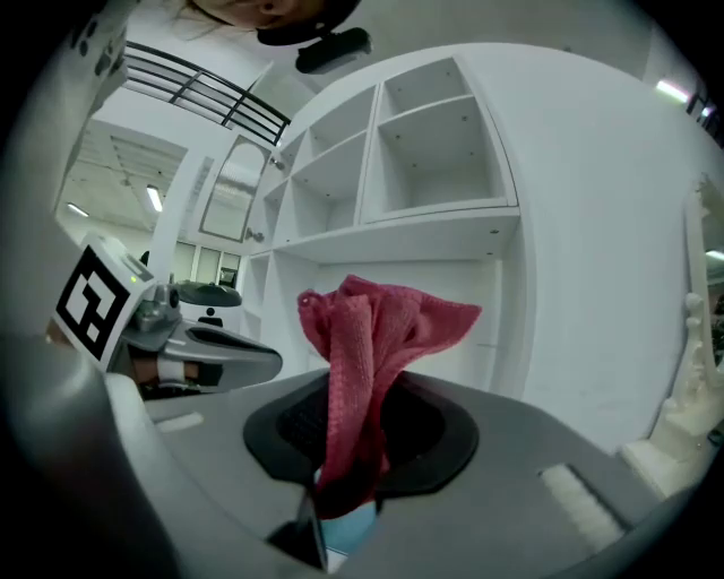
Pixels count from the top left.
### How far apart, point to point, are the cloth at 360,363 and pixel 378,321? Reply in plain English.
Best guess: 1.0 inches.

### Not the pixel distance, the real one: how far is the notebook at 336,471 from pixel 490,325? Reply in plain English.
There isn't a notebook in this view.

